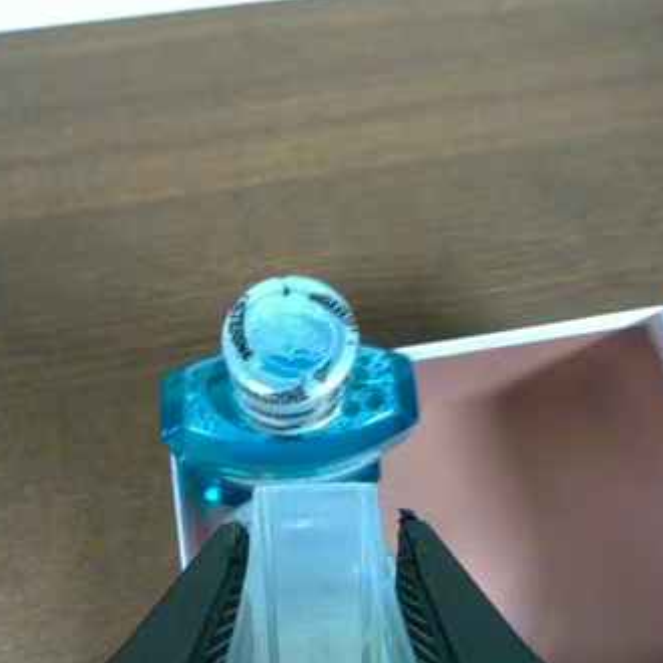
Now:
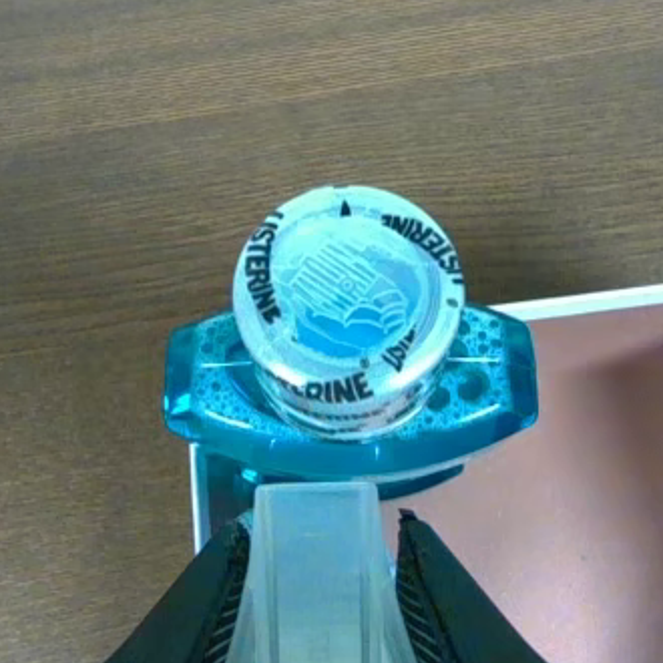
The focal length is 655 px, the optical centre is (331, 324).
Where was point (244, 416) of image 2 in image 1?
[222, 429]
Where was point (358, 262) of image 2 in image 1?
[296, 322]
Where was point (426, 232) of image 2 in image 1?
[334, 302]
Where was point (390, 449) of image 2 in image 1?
[321, 443]
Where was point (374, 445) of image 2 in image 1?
[311, 439]
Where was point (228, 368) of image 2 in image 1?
[208, 397]
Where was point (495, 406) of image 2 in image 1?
[390, 411]
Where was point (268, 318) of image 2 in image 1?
[245, 357]
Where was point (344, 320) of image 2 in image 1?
[289, 356]
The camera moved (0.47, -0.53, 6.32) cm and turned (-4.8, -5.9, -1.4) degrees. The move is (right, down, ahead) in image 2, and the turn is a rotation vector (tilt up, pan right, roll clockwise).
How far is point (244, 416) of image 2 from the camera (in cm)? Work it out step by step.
Same point in image 1: (222, 429)
Lens distortion: small
With the camera's turn undone = (222, 429) rotated by (4.8, 5.9, 1.4) degrees = (289, 371)
Parallax in x = 289 - 244 = 45 px
Pixels from centre = 289 - 331 = -42 px
Depth = (focal length · move right - pixels from centre · move ahead) / parallax = (655 · 0.47 - (-42) · 6.32) / 45 = (307.85 - (-265.44)) / 45 = 573.29 / 45 = 12.7 cm
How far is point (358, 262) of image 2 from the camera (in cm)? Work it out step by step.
Same point in image 1: (296, 322)
Lens distortion: small
With the camera's turn undone = (296, 322) rotated by (4.8, 5.9, 1.4) degrees = (364, 267)
Parallax in x = 364 - 358 = 6 px, too small to triangulate
Depth ≈ 8.7 cm
